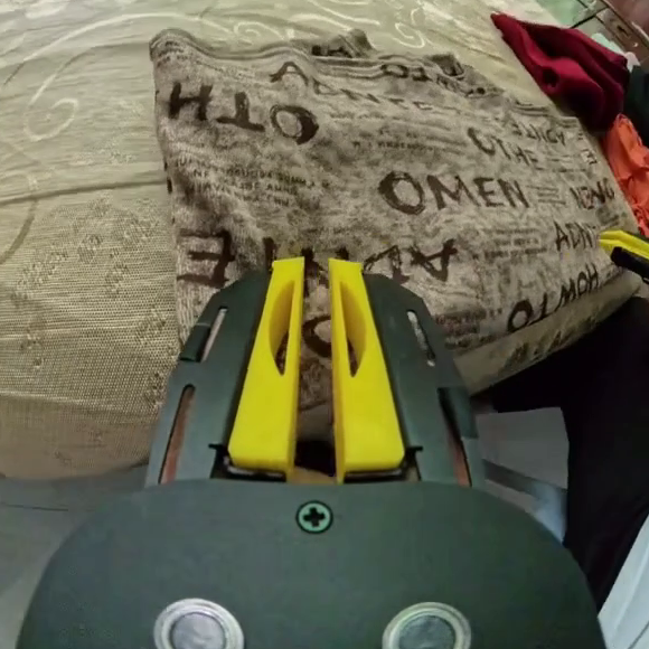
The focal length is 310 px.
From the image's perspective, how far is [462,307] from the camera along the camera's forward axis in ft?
0.67

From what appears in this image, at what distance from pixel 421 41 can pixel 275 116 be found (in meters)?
0.41

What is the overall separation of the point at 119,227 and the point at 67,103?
151 millimetres

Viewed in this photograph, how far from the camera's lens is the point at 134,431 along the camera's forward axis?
16.7cm

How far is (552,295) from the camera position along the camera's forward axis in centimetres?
24.0

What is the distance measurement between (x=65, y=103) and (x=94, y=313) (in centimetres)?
20.0

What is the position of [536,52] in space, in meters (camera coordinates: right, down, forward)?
(0.529, -0.627, 0.468)

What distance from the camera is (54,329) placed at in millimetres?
144

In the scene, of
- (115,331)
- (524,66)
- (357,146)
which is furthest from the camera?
(524,66)

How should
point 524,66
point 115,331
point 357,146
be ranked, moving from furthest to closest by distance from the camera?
point 524,66 → point 357,146 → point 115,331

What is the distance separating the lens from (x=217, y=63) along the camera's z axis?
183 millimetres

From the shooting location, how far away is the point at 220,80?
17.7 cm

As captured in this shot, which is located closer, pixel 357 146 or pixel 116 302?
pixel 116 302

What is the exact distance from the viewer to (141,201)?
178 mm

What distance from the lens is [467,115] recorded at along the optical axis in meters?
0.30

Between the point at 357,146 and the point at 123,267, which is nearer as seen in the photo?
the point at 123,267

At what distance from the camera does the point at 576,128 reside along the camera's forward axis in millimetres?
388

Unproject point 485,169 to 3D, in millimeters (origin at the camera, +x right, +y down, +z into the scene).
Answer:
(156, -142, 255)

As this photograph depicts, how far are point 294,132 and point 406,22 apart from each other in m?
0.45

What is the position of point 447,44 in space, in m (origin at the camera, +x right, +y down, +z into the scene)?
(0.232, -0.495, 0.399)

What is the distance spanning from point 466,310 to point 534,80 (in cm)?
71.9

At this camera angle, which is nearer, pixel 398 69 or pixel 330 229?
pixel 330 229

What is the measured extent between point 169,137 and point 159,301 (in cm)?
10.4
